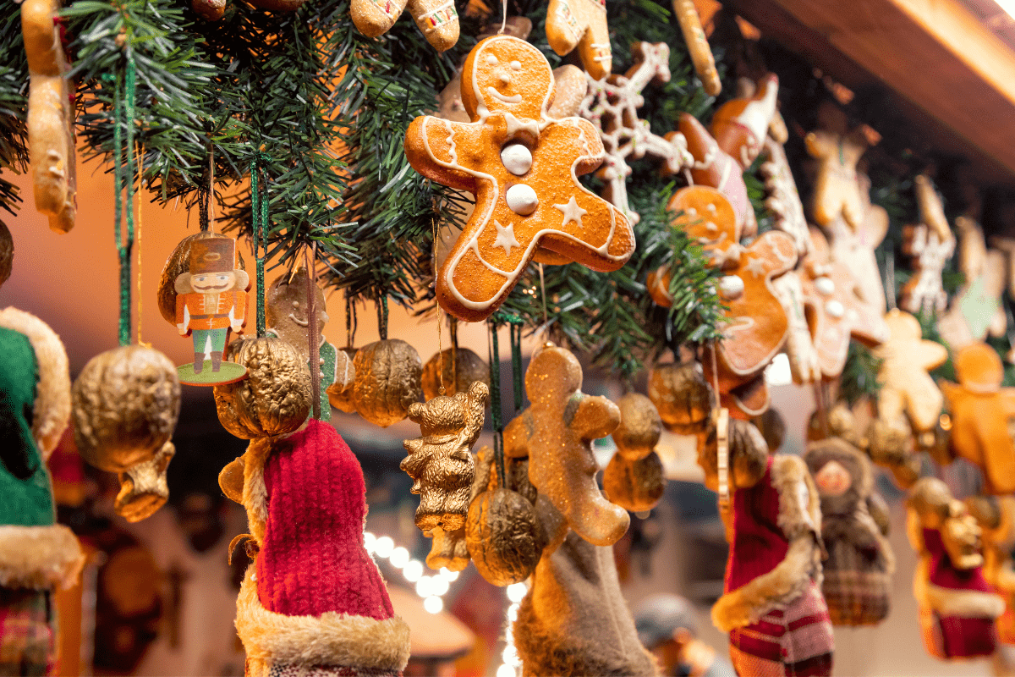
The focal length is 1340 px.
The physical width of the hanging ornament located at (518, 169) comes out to 8.5 centimetres.
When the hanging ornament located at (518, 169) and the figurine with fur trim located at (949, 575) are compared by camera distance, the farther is the figurine with fur trim.
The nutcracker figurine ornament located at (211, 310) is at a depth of 43.4 centimetres.
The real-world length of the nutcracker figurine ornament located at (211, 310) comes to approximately 4.8 centimetres.
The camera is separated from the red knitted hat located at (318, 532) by 43.8 centimetres.
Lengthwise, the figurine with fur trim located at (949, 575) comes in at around 11.1 centimetres.
